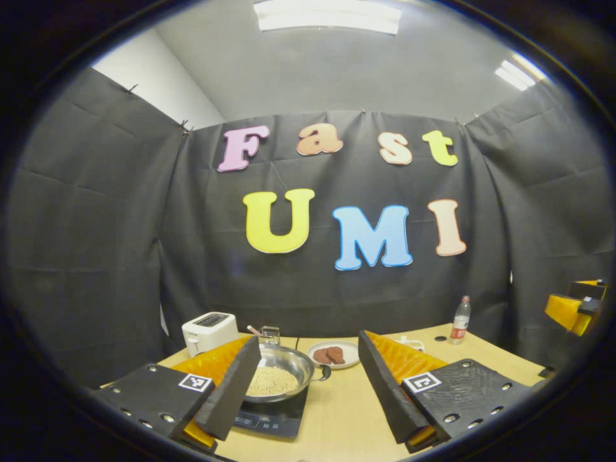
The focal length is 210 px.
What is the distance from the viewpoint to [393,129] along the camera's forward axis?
1.086m

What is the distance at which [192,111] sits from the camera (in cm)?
175.8

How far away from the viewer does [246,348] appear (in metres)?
0.115

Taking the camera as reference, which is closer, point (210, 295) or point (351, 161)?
point (210, 295)

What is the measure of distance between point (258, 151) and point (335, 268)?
846 mm

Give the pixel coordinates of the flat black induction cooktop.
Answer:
(269, 417)

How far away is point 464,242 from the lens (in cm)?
88.1

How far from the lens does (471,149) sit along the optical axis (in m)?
0.955

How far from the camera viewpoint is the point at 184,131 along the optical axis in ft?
3.960

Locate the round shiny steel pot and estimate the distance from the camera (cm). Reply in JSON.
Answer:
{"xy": [278, 376], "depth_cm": 43.8}

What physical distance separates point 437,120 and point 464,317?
4.791ft

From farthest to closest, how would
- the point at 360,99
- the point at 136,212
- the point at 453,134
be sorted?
the point at 360,99, the point at 453,134, the point at 136,212

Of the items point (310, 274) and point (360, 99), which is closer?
point (310, 274)

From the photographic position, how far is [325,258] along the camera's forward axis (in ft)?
3.059

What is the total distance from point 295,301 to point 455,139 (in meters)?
1.558

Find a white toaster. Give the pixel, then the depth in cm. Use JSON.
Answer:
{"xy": [210, 332], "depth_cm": 54.5}

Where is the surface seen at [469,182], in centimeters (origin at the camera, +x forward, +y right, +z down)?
(94.8, 99.7, -34.8)

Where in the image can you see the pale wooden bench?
(342,417)

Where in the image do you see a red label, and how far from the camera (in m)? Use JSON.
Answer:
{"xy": [458, 333], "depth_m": 0.519}

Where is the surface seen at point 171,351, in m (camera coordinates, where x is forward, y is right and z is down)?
(0.764, -0.778, 0.767)

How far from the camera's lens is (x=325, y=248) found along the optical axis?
941mm

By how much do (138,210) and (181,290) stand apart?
1.816 ft
